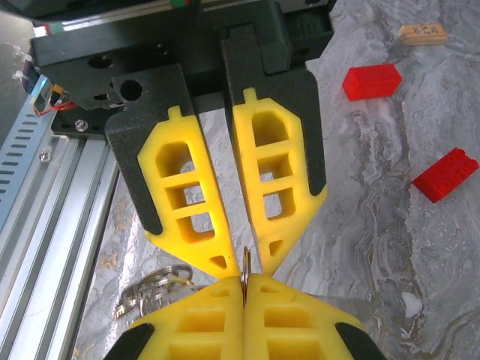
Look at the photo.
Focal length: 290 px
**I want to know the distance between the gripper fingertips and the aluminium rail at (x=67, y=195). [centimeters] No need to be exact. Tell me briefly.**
27 centimetres.

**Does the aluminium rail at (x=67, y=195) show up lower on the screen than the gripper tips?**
No.

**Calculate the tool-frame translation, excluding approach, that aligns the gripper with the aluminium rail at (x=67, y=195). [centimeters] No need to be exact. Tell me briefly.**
It's 18 centimetres left and 7 centimetres down.

